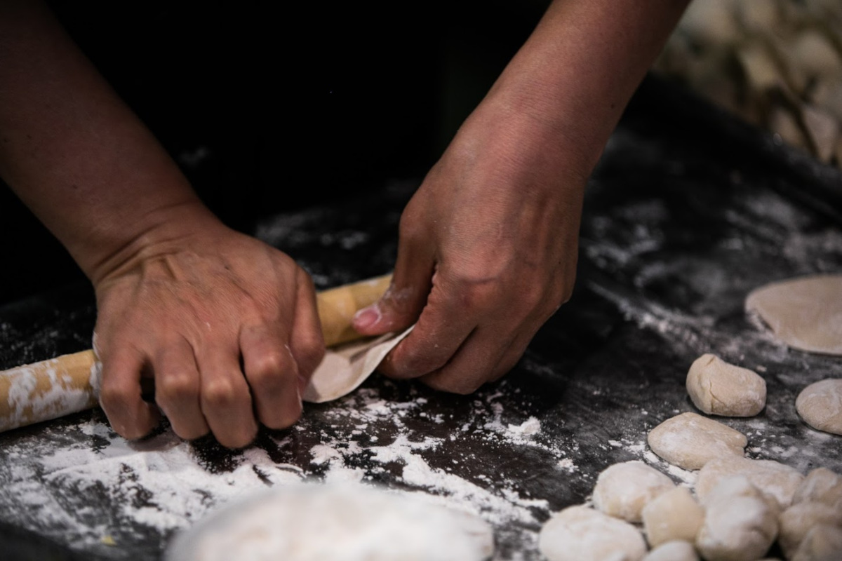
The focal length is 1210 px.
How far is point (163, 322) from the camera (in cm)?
44.7
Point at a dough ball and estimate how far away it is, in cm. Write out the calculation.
Location: (755, 475)
Edges: (699, 473), (803, 480)
Apparent size = sqrt((803 - 699)**2 + (480 - 473)**2) = 104 px
Actual size ~ 3.8 cm
Depth = focal length * actual size / apparent size = 1210 * 3.8 / 104 = 44.2 cm
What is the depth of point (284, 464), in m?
0.45
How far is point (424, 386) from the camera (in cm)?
49.9
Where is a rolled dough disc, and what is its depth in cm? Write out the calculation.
Location: (349, 367)
Edges: (302, 399), (411, 327)
Apparent size = sqrt((411 - 302)**2 + (399 - 327)**2) = 131 px
Actual size ~ 5.3 cm
Depth = focal length * actual size / apparent size = 1210 * 5.3 / 131 = 49.0 cm
